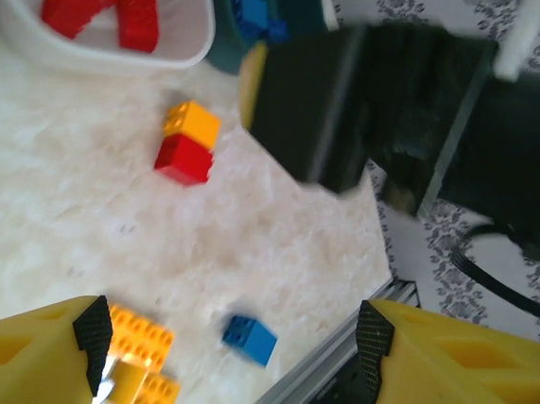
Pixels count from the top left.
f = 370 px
If the items were listed from top to bottom as they appear in the image, would the small blue brick @ x=249, y=8 come before the yellow lego @ x=190, y=120?
1. yes
2. no
-> 1. yes
Reading the image from its top edge downward, does the yellow lego @ x=190, y=120 come before the small blue brick @ x=249, y=8?
1. no
2. yes
-> 1. no
